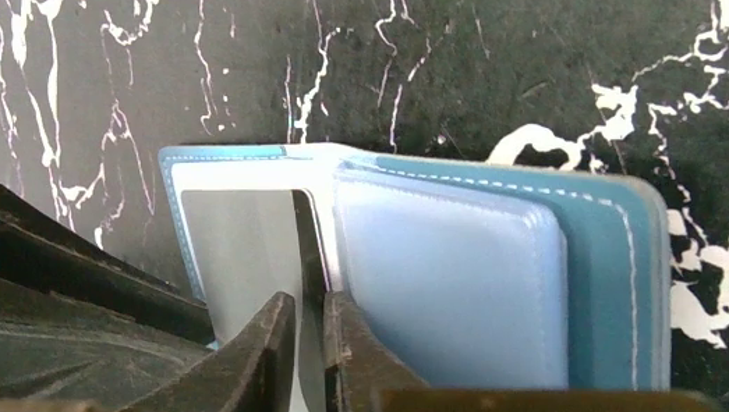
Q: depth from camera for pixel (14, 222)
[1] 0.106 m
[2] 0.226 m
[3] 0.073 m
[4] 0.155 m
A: [4] 0.155 m
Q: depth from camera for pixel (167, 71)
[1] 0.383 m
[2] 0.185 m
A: [2] 0.185 m
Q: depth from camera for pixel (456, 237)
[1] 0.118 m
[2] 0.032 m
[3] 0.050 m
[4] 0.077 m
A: [1] 0.118 m
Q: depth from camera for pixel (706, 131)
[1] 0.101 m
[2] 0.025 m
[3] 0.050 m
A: [1] 0.101 m
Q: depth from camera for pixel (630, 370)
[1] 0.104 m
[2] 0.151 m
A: [1] 0.104 m
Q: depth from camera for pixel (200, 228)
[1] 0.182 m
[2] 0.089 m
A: [1] 0.182 m
